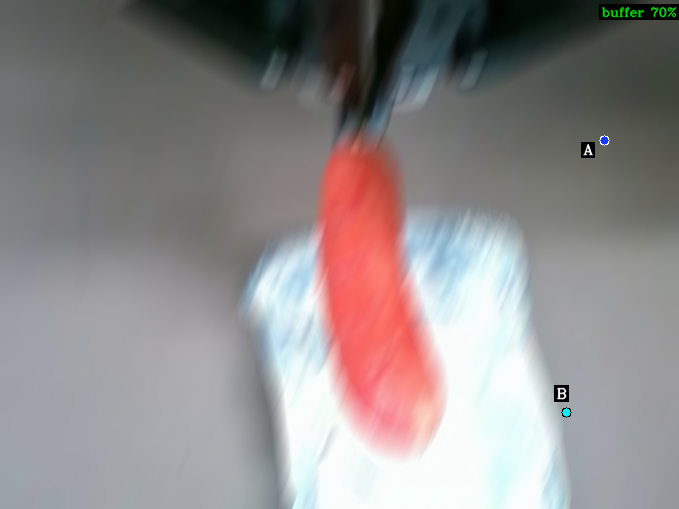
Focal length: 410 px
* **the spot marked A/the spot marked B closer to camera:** The spot marked B.
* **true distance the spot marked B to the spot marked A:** 22.0 cm.
